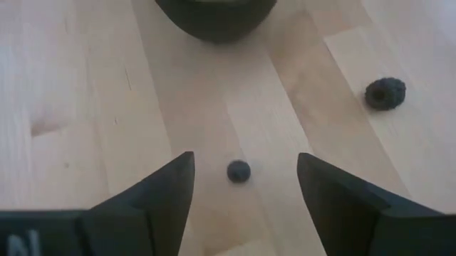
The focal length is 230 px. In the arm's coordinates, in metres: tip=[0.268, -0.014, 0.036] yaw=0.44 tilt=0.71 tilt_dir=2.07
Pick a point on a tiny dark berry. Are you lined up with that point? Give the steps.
Tiny dark berry: at (239, 171)
Where the gripper would land if lowered straight down: (246, 180)
Gap right in the picture ≈ -0.005 m
Gap up in the picture ≈ 0.006 m
Picture right, in the arm's axes = (cos(yaw), sin(yaw)) = (cos(0.44), sin(0.44)) = (0.905, 0.426)
Picture up, in the arm's axes = (-sin(yaw), cos(yaw)) = (-0.426, 0.905)
Move = gap right * picture right + gap up * picture up = -0.005 * (0.905, 0.426) + 0.006 * (-0.426, 0.905) = (-0.007, 0.003) m
New position = tip + move = (0.268, -0.014) + (-0.007, 0.003) = (0.261, -0.011) m
Distance to move = sqrt((-0.007)^2 + 0.003^2) = 0.008 m
Lined up (within 0.02 m)? 0.008 < 0.02, so yes
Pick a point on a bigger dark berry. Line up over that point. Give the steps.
Bigger dark berry: at (385, 92)
Where the gripper would land if lowered straight down: (246, 180)
Gap right in the picture ≈ 0.097 m
Gap up in the picture ≈ 0.058 m
Picture right, in the arm's axes = (cos(yaw), sin(yaw)) = (cos(0.44), sin(0.44)) = (0.905, 0.426)
Picture up, in the arm's axes = (-sin(yaw), cos(yaw)) = (-0.426, 0.905)
Move = gap right * picture right + gap up * picture up = 0.097 * (0.905, 0.426) + 0.058 * (-0.426, 0.905) = (0.063, 0.094) m
New position = tip + move = (0.268, -0.014) + (0.063, 0.094) = (0.331, 0.080) m
Distance to move = sqrt(0.063^2 + 0.094^2) = 0.113 m
Lined up before the move (within 0.02 m)? 0.113 >= 0.02, so no
